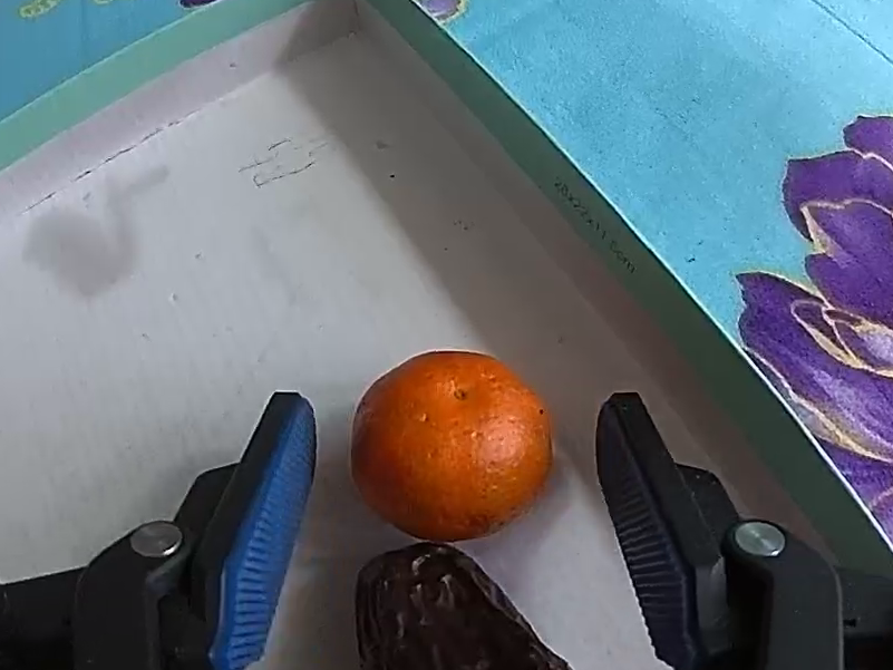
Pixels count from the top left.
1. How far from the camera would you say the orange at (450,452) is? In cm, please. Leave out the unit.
10.8
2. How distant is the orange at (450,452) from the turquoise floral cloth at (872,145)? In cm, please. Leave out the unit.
14.4
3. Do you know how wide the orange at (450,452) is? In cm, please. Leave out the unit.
3.5
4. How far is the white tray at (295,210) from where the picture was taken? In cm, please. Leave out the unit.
17.3
